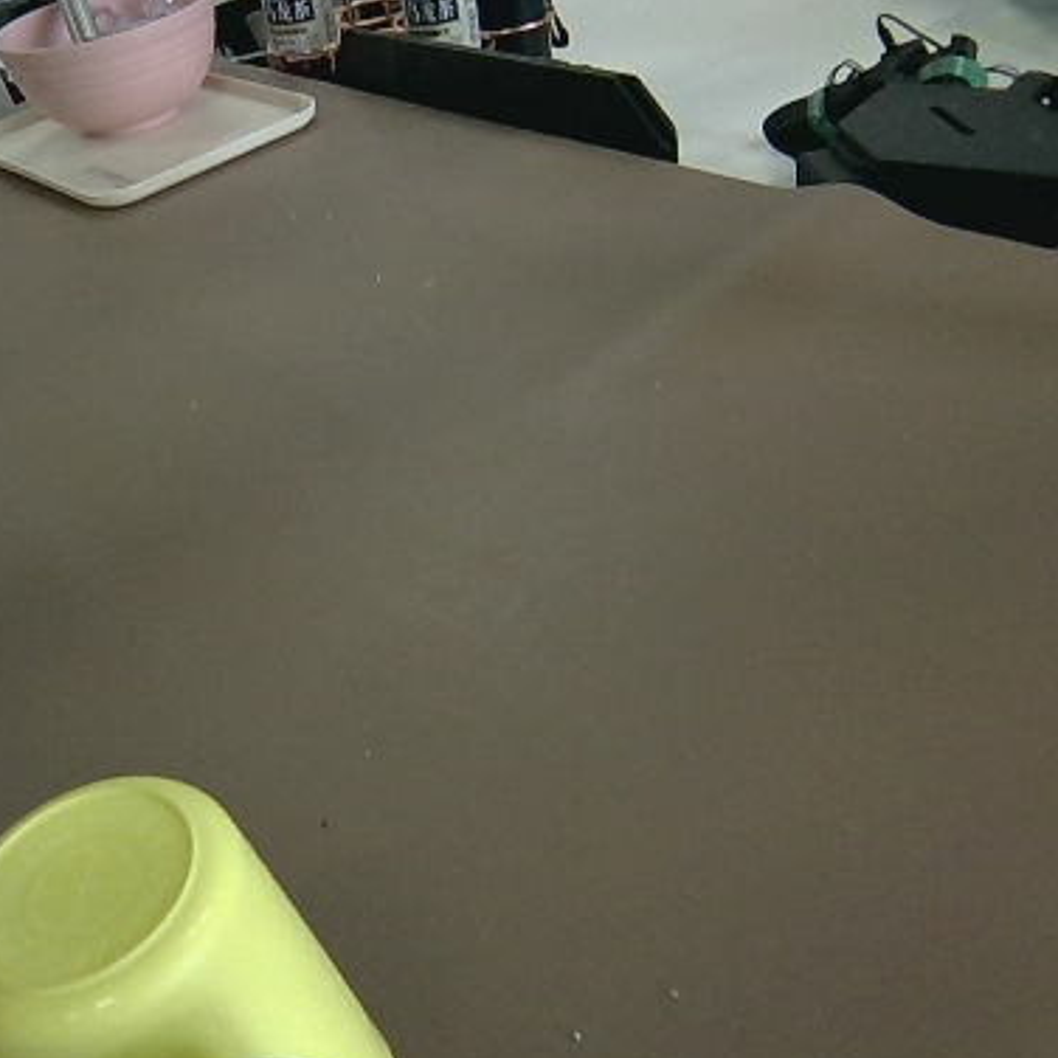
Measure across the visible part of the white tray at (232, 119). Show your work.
True span ~ 26.5 cm
Opposite edges: (9, 170), (313, 112)
Span in pixels = sqrt((313 - 9)**2 + (170 - 112)**2) = 309 px
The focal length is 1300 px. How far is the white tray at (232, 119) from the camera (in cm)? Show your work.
Distance = focal length * true span / span in pixels = 1300 * 26.5 / 309 = 111.5 cm
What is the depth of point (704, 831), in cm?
41.1
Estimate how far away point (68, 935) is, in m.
0.222
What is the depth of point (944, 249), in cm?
68.7
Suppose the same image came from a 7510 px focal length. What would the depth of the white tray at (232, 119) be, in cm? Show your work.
Distance = focal length * true span / span in pixels = 7510 * 26.5 / 309 = 644.1 cm
